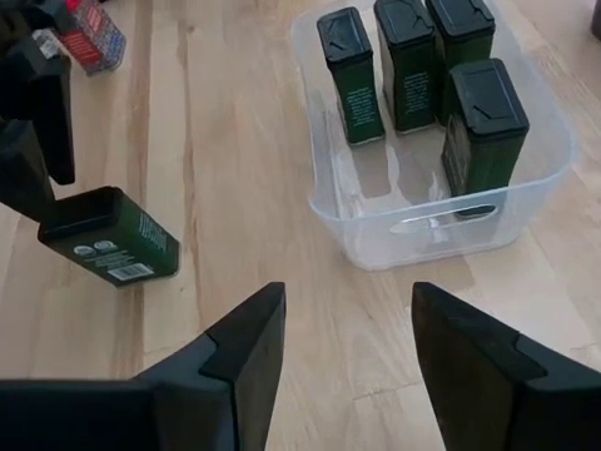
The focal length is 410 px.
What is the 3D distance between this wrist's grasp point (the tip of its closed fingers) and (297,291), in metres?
0.18

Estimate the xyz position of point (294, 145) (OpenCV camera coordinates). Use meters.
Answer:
(-0.005, -0.069, 0.354)

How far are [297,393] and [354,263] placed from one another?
9.2cm

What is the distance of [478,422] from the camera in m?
0.07

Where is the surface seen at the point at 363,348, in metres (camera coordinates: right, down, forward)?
(0.040, 0.077, 0.253)

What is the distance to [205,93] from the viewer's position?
0.42 m

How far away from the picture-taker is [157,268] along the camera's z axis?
306mm

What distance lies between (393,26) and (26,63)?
0.21 meters

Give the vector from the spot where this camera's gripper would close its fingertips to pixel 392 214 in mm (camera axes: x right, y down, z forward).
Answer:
(36, -24, 104)

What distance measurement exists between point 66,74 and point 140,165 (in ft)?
0.51

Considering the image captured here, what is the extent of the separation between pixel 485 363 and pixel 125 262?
10.75 inches

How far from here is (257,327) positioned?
76 millimetres

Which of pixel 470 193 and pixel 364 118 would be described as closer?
pixel 470 193

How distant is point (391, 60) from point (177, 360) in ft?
0.85

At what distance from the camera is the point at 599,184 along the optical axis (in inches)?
10.41

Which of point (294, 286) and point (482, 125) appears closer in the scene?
point (482, 125)

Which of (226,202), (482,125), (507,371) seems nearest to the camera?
(507,371)

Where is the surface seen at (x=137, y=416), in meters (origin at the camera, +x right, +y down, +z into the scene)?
(-0.015, 0.017, 0.036)

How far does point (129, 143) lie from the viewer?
0.42m

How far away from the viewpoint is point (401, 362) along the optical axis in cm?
24.2

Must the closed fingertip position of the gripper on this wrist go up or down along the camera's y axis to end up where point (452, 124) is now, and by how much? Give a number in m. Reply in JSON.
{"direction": "up", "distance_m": 0.081}

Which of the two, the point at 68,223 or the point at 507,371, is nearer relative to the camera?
the point at 507,371

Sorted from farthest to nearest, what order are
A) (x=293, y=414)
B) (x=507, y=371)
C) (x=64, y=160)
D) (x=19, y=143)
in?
(x=64, y=160), (x=293, y=414), (x=19, y=143), (x=507, y=371)

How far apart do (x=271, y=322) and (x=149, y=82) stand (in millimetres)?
453

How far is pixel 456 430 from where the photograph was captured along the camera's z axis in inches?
3.12

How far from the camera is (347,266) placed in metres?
0.28

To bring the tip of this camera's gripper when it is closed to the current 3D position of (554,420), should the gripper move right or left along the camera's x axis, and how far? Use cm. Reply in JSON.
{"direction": "right", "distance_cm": 2.0}
